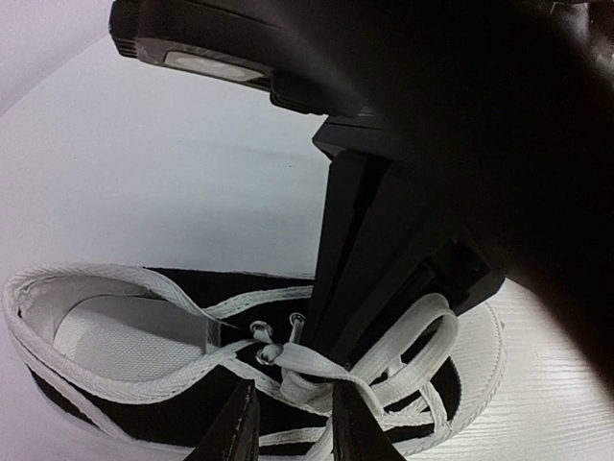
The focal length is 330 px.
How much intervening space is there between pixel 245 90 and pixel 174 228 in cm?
20.1

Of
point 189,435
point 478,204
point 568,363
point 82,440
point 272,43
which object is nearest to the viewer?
point 272,43

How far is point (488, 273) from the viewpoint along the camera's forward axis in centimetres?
9.5

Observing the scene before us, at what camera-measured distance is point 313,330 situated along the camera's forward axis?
0.10m

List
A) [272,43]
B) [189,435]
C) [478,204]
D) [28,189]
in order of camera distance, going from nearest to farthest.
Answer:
[272,43] < [478,204] < [189,435] < [28,189]

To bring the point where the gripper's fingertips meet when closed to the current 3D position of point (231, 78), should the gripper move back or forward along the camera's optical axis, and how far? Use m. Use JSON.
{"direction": "back", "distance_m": 0.027}

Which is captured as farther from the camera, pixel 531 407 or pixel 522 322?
pixel 522 322

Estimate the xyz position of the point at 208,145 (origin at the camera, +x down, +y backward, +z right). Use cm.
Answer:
(-7.1, -27.6, -7.9)

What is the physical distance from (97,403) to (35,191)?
228mm

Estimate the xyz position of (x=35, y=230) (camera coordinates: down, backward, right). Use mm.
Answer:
(3, -198, -204)

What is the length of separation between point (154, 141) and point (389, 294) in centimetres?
26.1

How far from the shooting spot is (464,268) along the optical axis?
0.10 m

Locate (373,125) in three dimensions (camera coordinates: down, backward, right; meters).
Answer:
(-0.032, -0.099, 0.024)

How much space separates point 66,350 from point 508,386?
0.25 m

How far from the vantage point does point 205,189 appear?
0.24 meters

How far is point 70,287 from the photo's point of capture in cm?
11.4

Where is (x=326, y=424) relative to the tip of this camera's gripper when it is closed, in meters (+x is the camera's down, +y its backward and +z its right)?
(0.023, -0.015, 0.011)

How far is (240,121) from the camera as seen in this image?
0.993 feet

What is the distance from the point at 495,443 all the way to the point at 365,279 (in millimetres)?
162

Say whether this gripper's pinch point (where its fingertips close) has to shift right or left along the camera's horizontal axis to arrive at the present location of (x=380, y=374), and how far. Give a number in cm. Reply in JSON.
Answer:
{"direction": "right", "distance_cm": 2.7}

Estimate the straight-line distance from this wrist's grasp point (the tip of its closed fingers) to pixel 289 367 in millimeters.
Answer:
10

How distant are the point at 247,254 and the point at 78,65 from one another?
0.43 metres

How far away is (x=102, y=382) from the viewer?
85mm

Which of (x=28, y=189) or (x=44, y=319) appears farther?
(x=28, y=189)

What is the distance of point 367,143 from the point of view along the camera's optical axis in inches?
3.83

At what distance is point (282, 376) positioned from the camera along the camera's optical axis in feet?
0.34

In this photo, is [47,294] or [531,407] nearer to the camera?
[47,294]
